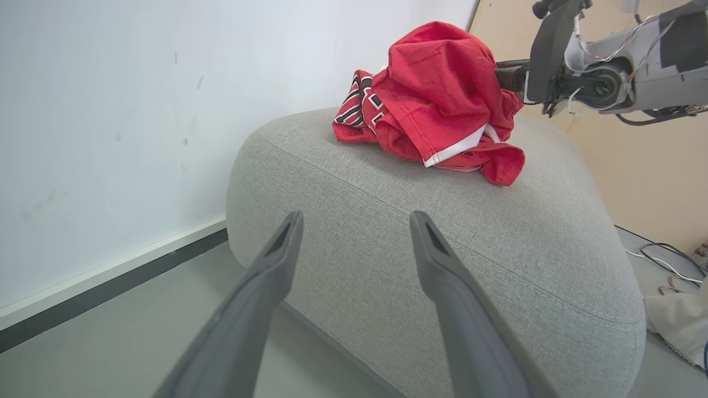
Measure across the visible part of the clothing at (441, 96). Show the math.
True span ≈ 16.4 cm
Edge pixels: (422, 163), (462, 30)
Span in pixels = √((462 - 422)² + (163 - 30)²) = 139 px
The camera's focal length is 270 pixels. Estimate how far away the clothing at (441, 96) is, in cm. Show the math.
Depth = focal length × true span / span in pixels = 270 × 16.4 / 139 = 31.9 cm
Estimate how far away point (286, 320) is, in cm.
48.7
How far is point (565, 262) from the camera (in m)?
0.26
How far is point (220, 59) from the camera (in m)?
0.43
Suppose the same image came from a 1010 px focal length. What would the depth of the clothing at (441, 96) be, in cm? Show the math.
Depth = focal length × true span / span in pixels = 1010 × 16.4 / 139 = 119.2 cm
